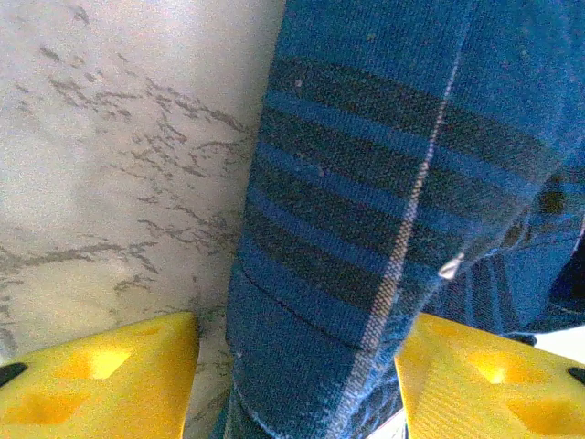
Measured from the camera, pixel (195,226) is 0.079 meters away.
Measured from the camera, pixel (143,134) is 0.064 meters away.
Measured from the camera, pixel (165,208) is 0.073 meters away.
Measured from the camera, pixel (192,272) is 0.084 meters away.
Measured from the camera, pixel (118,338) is 0.074 meters away.
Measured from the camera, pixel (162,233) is 0.075 meters away.
